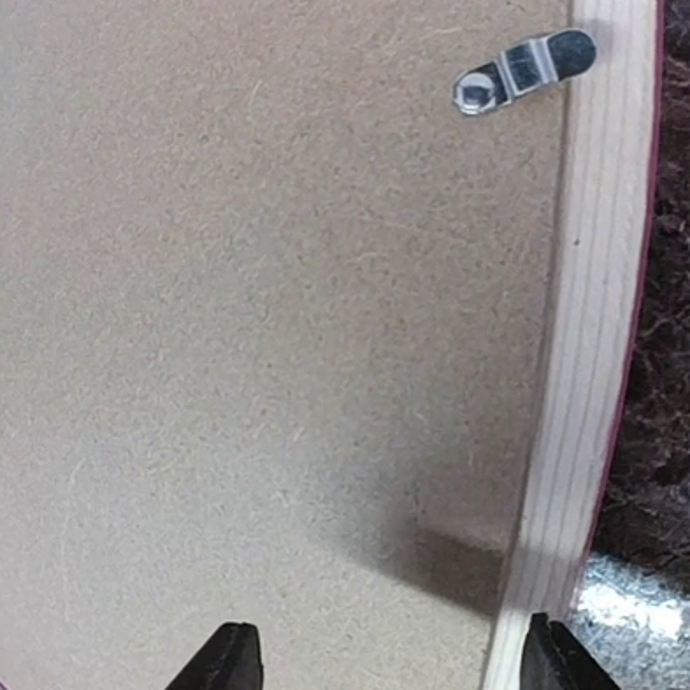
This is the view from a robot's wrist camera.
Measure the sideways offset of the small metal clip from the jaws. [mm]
24 to the right
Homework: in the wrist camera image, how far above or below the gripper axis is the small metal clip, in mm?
91 up
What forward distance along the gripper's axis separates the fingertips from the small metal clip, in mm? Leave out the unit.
34
